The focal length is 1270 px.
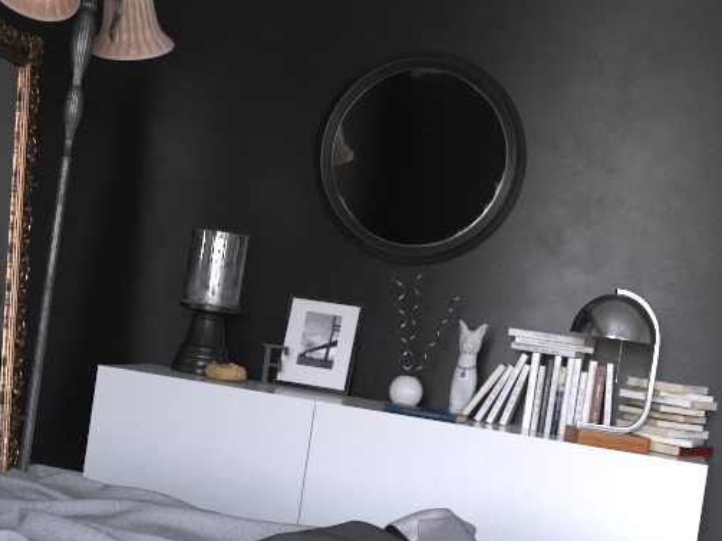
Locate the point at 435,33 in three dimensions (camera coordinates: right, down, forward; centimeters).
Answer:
(32, -102, 558)

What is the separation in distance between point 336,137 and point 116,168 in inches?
41.6

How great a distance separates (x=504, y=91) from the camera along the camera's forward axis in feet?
17.9

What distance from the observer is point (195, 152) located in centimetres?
579

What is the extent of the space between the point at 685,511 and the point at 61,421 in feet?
9.39

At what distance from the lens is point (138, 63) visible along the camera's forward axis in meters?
5.87

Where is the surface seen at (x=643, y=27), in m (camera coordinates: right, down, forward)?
(1.17, -1.00, 5.39)

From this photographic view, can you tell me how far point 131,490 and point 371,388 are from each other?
235 cm

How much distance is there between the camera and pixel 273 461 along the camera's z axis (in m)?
4.94

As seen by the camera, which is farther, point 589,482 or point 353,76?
point 353,76

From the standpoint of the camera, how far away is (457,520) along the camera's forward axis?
3146 millimetres

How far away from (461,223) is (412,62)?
73 cm

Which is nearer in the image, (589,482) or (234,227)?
(589,482)

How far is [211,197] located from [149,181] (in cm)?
31

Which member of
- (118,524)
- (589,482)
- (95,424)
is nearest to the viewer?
(118,524)

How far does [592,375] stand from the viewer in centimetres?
503

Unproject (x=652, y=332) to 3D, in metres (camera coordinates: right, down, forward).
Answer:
(1.07, 0.23, 4.71)

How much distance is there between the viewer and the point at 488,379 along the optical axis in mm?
5069

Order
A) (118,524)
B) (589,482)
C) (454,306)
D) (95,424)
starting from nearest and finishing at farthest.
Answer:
(118,524), (589,482), (95,424), (454,306)

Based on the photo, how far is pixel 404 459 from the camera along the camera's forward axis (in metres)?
4.83

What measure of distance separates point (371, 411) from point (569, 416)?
79 cm

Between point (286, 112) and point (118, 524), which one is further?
point (286, 112)

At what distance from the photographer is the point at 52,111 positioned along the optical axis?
5.61 m
